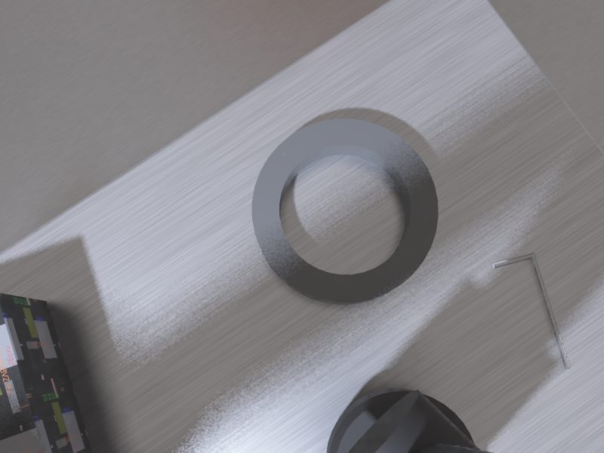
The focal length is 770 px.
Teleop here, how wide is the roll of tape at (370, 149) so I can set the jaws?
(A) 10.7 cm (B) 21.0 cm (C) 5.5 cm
A
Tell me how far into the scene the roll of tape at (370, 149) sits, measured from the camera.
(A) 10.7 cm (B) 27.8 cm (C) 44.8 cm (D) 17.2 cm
C
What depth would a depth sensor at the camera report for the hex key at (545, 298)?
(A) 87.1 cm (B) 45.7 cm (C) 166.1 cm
B
